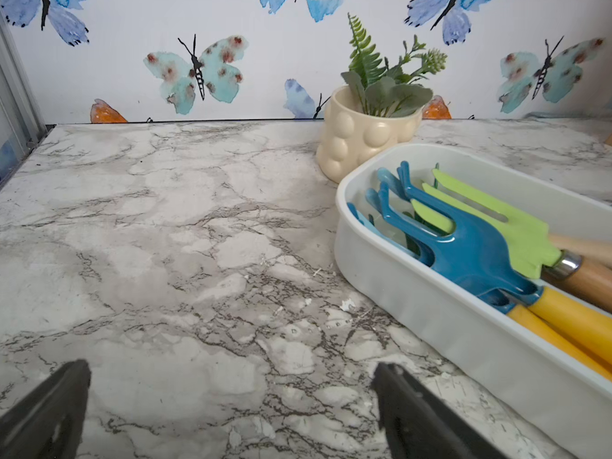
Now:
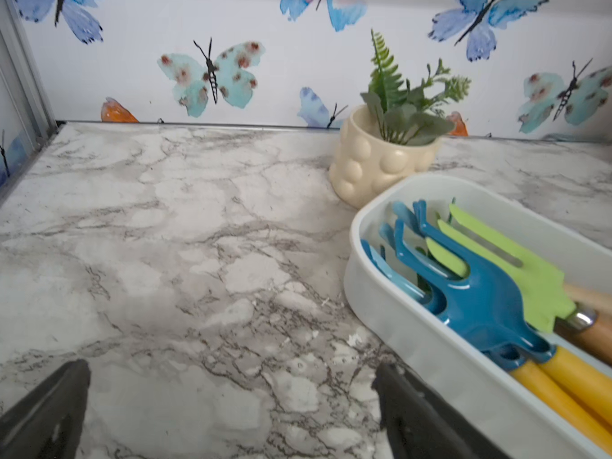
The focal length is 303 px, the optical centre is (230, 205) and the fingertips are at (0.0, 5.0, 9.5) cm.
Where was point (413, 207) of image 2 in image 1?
[397, 172]
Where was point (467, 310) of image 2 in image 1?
[455, 262]
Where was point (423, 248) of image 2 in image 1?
[410, 211]
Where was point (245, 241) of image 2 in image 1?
[236, 221]
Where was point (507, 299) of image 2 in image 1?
[494, 250]
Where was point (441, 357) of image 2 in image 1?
[432, 306]
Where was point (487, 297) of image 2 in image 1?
[474, 249]
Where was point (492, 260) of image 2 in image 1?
[477, 215]
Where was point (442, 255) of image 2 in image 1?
[428, 215]
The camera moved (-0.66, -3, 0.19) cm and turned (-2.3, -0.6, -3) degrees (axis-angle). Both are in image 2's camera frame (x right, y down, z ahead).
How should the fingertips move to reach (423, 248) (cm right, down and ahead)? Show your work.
Same point in image 1: (410, 211)
Lens distortion: small, but non-square pixels can throw off triangulation
Estimated depth: about 24.3 cm
Right of the camera: about 15.5 cm
Down from the camera: about 3.2 cm
Offset = (right, down, depth) - fingertips = (15.5, 3.2, 24.3) - (0.0, 5.0, 9.5) = (15.5, -1.8, 14.8) cm
Would closing now pinch that exact spot? no
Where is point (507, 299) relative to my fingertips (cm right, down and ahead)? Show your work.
Same point in image 1: (494, 250)
Lens distortion: small
With the camera's turn undone = (494, 250) rotated by (2.3, 0.6, 3) degrees = (496, 252)
Shift in y = 252 - 299 = -47 px
Pixels from centre = 252 - 205 = 47 px
Depth = (focal length * move down - pixels from centre * move ahead) / shift = (303 * (-3) - 47 * 0.19) / (-47) = (-909 - 8.93) / (-47) = -917.93 / (-47) = 19.5 cm
Right of the camera: about 17.9 cm
Down from the camera: about 5.6 cm
Offset = (right, down, depth) - fingertips = (17.9, 5.6, 19.5) - (0.0, 5.0, 9.5) = (17.9, 0.6, 10.0) cm
Would closing now pinch that exact spot? no
